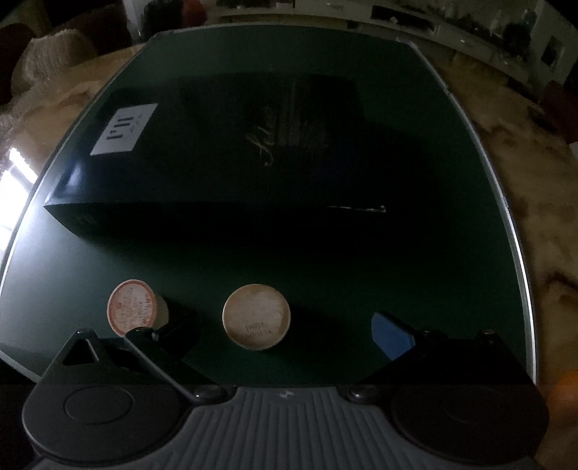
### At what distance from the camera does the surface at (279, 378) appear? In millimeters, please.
Approximately 159 millimeters.

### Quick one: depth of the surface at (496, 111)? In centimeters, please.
Close to 33.9 centimeters.

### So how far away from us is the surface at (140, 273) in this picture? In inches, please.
Its depth is about 7.3 inches.

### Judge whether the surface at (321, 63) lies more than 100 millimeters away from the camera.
yes

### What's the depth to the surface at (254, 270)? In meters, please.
0.189 meters, roughly.

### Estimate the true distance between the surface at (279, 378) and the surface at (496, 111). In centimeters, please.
Just about 55.5 centimeters.

